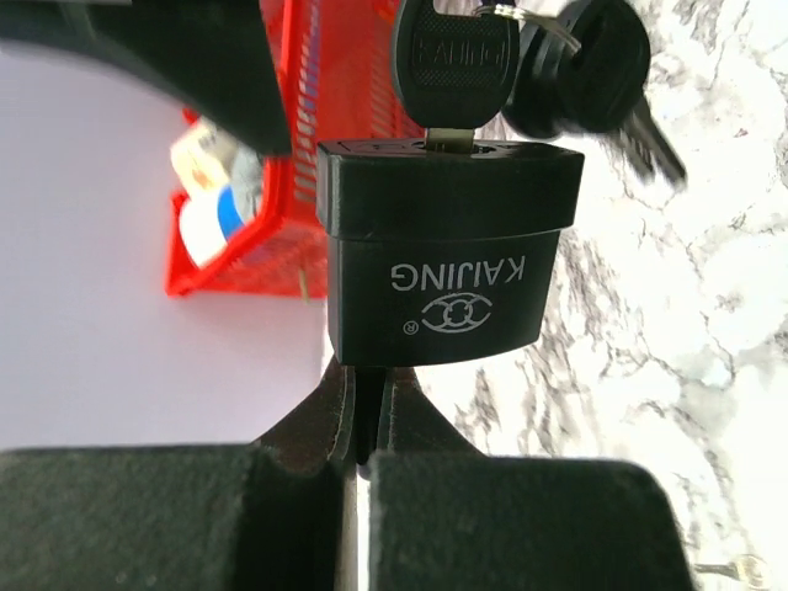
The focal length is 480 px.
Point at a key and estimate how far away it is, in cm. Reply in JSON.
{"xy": [453, 53], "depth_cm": 9.2}
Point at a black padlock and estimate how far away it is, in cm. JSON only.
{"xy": [443, 265], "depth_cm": 10.0}
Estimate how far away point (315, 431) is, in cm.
8.6
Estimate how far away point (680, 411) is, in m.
0.361
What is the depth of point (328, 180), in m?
0.092
